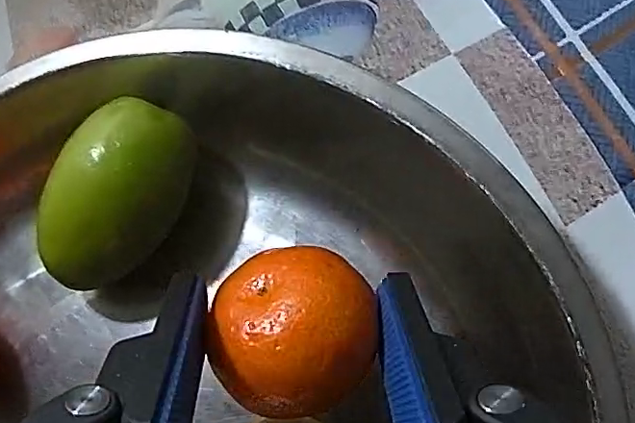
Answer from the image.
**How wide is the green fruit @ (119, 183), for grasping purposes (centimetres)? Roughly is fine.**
about 4 centimetres

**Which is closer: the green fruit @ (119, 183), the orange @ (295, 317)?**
the orange

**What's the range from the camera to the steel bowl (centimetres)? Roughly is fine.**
about 16 centimetres

